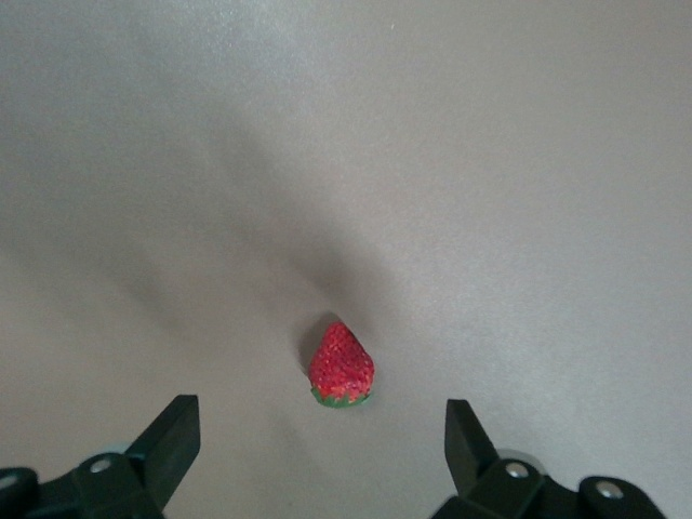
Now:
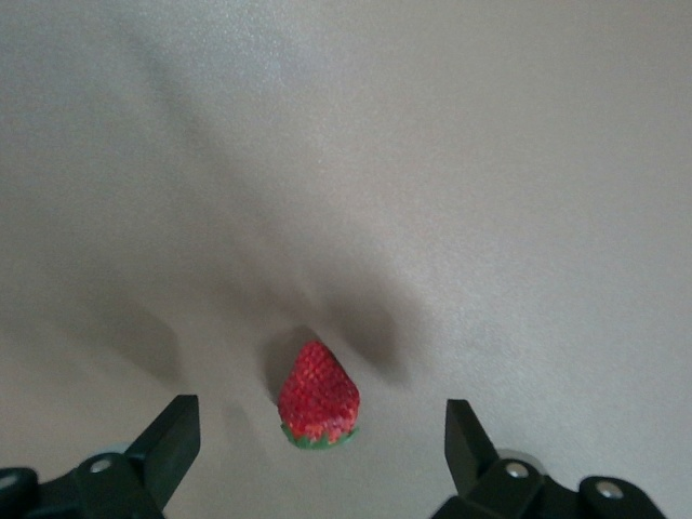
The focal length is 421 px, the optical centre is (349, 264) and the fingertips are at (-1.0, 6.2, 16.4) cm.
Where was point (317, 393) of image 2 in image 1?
[340, 361]
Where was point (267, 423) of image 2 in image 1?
[299, 389]
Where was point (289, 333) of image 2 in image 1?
[316, 316]
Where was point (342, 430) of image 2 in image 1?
[360, 392]
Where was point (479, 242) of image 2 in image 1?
[472, 241]
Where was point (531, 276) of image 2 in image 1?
[517, 270]
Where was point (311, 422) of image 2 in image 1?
[336, 384]
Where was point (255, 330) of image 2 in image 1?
[287, 313]
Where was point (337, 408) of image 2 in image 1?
[356, 374]
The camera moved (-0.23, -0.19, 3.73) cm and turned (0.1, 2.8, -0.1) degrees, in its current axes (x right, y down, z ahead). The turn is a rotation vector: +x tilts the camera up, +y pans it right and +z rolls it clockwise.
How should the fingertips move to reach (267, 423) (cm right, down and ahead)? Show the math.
Match in image 1: (299, 389)
Lens distortion: small
Without the rotation = (299, 389) rotated by (-0.1, -2.8, 0.1) degrees = (278, 391)
Disparity in y = 391 - 423 = -32 px
Pixels from centre = 391 - 264 = 127 px
Depth = (focal length * move down - pixels from centre * move ahead) / disparity = (421 * (-0.19) - 127 * 3.73) / (-32) = (-79.99 - 473.71) / (-32) = -553.7 / (-32) = 17.3 cm
Right of the camera = (x - centre x) * depth / focal length = (267 - 349) * 17.3 / 421 = -3.4 cm
Down from the camera = (y - centre y) * depth / focal length = (423 - 264) * 17.3 / 421 = 6.5 cm
Offset = (right, down, depth) - fingertips = (-3.4, 6.5, 17.3) - (-1.0, 6.2, 16.4) = (-2.4, 0.3, 0.9) cm
Between the fingers? maybe
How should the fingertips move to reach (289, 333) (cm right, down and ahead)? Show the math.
Match in image 1: (316, 316)
Lens distortion: small
Without the rotation = (316, 316) rotated by (-0.1, -2.8, 0.1) degrees = (295, 317)
Disparity in y = 317 - 333 = -16 px
Pixels from centre = 317 - 264 = 53 px
Depth = (focal length * move down - pixels from centre * move ahead) / disparity = (421 * (-0.19) - 53 * 3.73) / (-16) = (-79.99 - 197.69) / (-16) = -277.68 / (-16) = 17.4 cm
Right of the camera = (x - centre x) * depth / focal length = (289 - 349) * 17.4 / 421 = -2.5 cm
Down from the camera = (y - centre y) * depth / focal length = (333 - 264) * 17.4 / 421 = 2.9 cm
Offset = (right, down, depth) - fingertips = (-2.5, 2.9, 17.4) - (-1.0, 6.2, 16.4) = (-1.5, -3.3, 1.0) cm
Between the fingers? no
